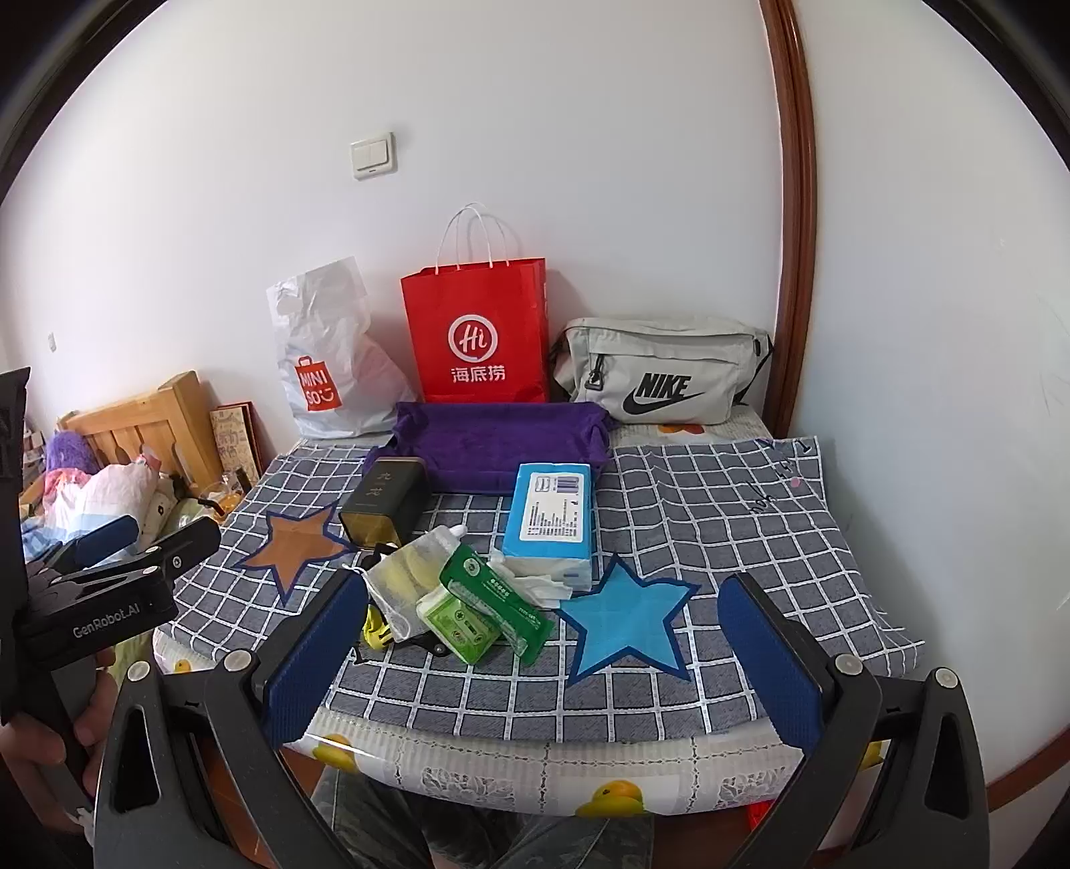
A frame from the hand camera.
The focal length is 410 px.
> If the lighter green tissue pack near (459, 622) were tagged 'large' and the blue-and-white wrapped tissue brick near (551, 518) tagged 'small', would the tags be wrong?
yes
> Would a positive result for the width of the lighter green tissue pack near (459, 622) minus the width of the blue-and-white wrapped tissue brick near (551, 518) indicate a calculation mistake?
yes
